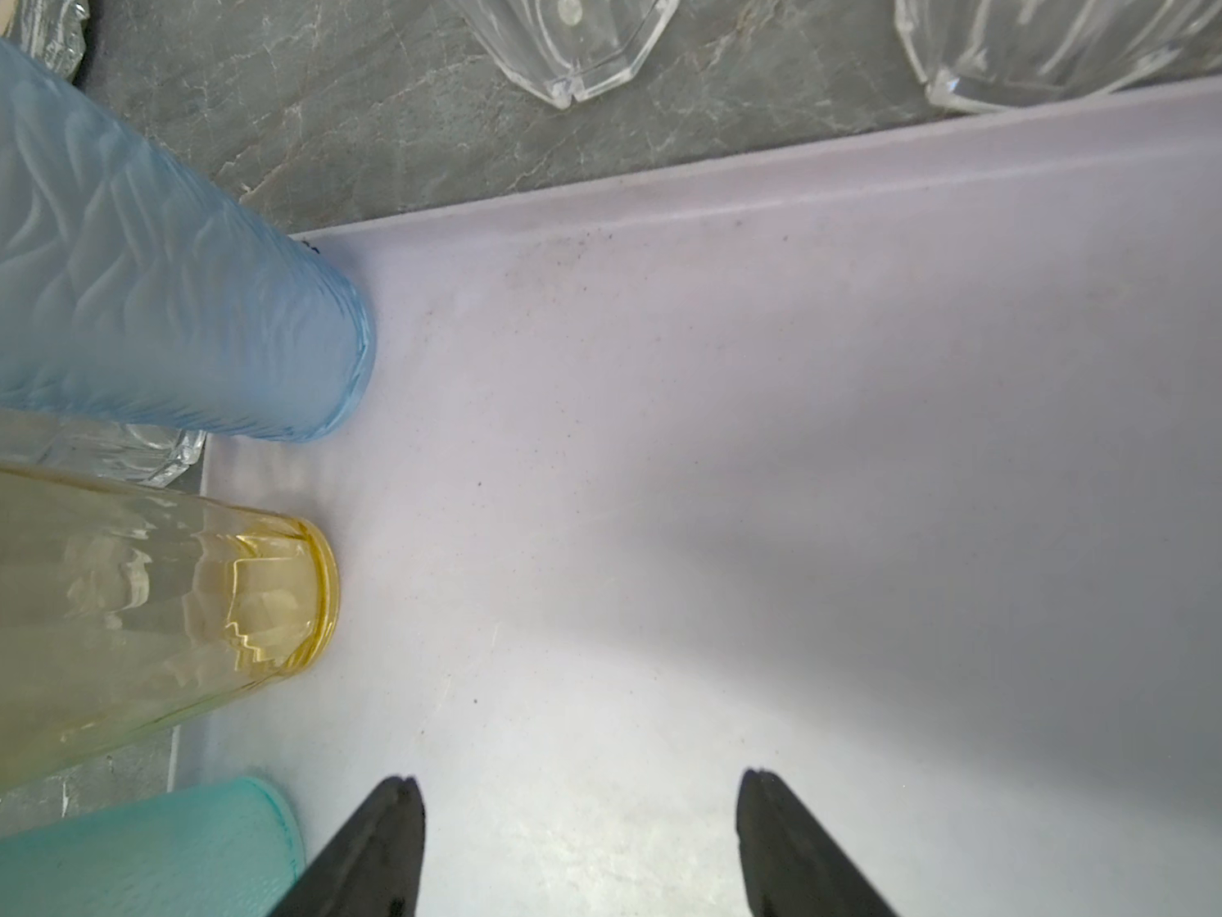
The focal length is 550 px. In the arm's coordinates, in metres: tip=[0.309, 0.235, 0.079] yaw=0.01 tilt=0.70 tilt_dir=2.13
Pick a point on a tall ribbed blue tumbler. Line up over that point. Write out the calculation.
Tall ribbed blue tumbler: at (34, 266)
Going straight down, the gripper lands at: (677, 706)
Error right in the image ≈ -0.108 m
Error up in the image ≈ 0.094 m
Image right, in the arm's axes = (cos(yaw), sin(yaw)) = (cos(0.01), sin(0.01)) = (1.000, 0.010)
Image up, in the arm's axes = (-sin(yaw), cos(yaw)) = (-0.010, 1.000)
Move = error right · image right + error up · image up = -0.108 · (1.000, 0.010) + 0.094 · (-0.010, 1.000) = (-0.109, 0.093) m
Goal = tip + move = (0.309, 0.235) + (-0.109, 0.093) = (0.200, 0.328) m
Distance to move = √((-0.109)² + 0.093²) = 0.143 m
Lined up to begin with (within 0.02 m)? 0.143 ≥ 0.02, so no
